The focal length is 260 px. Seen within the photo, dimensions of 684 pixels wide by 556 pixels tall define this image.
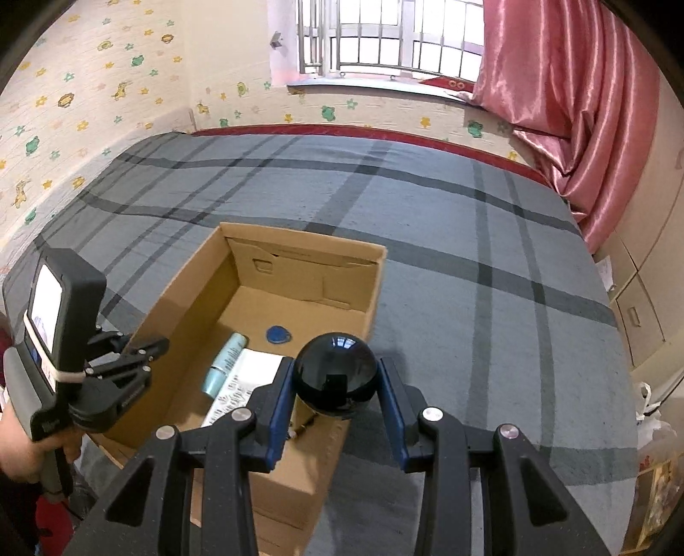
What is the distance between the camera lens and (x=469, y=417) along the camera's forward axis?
255mm

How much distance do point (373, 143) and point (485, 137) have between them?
2.000ft

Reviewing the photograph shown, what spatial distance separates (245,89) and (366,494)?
1.688 metres

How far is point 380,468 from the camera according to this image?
22.7 centimetres

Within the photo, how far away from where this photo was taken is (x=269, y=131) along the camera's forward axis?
1138mm

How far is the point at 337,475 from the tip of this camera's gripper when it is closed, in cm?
17.3

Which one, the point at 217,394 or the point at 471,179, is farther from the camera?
the point at 471,179

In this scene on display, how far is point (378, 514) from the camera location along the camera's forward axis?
193 millimetres

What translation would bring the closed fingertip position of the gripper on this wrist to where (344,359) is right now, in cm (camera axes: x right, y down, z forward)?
(0.2, -1.1, -2.6)

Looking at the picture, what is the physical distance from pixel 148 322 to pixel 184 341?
0.065 meters

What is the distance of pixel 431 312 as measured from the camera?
0.356 metres

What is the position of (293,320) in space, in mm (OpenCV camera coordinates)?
(-60, 31, 353)

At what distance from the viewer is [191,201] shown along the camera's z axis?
1.965 feet

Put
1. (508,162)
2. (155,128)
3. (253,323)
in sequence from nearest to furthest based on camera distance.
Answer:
(253,323), (508,162), (155,128)

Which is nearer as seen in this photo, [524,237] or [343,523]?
[343,523]

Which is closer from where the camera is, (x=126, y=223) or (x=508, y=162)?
(x=126, y=223)

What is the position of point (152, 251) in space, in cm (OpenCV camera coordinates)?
(-40.6, -10.0, 46.9)

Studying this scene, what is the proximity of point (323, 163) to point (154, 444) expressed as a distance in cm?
75.2

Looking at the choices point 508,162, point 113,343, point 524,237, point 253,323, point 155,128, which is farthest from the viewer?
point 155,128

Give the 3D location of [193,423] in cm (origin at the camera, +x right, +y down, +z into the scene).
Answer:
(-17.2, 15.1, 25.4)

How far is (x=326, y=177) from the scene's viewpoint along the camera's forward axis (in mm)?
621

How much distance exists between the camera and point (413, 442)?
0.066m

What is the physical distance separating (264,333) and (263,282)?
7.9 centimetres

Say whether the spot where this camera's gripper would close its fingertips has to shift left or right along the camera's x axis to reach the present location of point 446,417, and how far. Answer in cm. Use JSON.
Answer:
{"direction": "right", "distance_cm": 3.3}

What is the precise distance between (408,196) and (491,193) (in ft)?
0.843

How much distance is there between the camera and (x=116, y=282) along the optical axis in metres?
0.407

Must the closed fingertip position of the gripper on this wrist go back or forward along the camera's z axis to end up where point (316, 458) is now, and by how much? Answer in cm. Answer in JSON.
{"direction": "forward", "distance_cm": 10.8}
